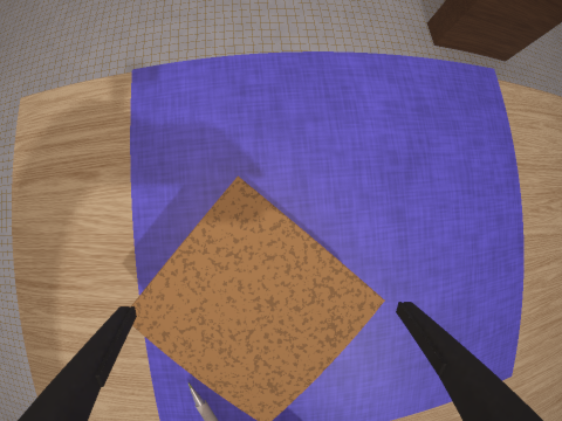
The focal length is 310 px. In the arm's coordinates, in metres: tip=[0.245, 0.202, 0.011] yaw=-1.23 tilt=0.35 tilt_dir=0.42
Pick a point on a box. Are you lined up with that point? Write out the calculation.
Box: at (253, 304)
Spot straight below the gripper: (262, 276)
Offset right in the image ~ -0.005 m
Offset up in the image ~ -0.018 m
Image right, in the arm's axes = (cos(yaw), sin(yaw)) = (cos(-1.23), sin(-1.23)) = (0.334, -0.942)
Image up, in the arm's axes = (-sin(yaw), cos(yaw)) = (0.942, 0.334)
Move = offset right * image right + offset up * image up = -0.005 * (0.334, -0.942) + (-0.018) * (0.942, 0.334) = (-0.019, -0.001) m
Target = tip + move = (0.245, 0.202) + (-0.019, -0.001) = (0.226, 0.201) m
Distance to move = sqrt((-0.019)**2 + (-0.001)**2) = 0.019 m
Lined up (within 0.02 m)? 0.019 < 0.02, so yes
